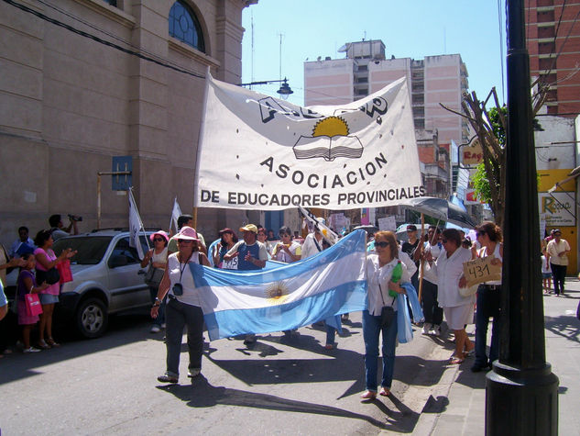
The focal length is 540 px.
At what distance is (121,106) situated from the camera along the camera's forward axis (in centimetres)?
1764

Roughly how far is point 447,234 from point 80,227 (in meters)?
12.1

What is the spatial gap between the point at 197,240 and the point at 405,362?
338 centimetres

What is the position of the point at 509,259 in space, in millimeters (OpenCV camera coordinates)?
(1614, 303, 3934)

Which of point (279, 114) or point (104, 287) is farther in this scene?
point (104, 287)

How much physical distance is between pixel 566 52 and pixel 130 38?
232 ft

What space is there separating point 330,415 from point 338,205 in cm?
302

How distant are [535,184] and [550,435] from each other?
69.5 inches

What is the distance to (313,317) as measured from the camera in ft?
21.3

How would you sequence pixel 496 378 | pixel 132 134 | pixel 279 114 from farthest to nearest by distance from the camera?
1. pixel 132 134
2. pixel 279 114
3. pixel 496 378

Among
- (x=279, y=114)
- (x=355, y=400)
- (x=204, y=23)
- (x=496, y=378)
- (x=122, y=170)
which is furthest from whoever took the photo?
(x=204, y=23)

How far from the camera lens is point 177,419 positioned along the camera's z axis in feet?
16.7

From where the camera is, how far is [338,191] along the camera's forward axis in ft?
24.6

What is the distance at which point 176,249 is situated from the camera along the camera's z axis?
27.6 feet

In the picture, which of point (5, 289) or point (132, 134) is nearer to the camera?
point (5, 289)

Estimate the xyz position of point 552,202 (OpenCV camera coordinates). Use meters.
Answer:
(11.25, -0.67, 23.02)

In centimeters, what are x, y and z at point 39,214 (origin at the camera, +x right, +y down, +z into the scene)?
(-670, -10, 1435)

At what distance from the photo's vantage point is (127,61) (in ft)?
58.7

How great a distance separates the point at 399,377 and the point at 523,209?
136 inches

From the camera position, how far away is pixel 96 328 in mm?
8867

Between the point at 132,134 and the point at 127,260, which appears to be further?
the point at 132,134

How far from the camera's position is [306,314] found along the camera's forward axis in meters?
6.53

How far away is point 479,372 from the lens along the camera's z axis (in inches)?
259
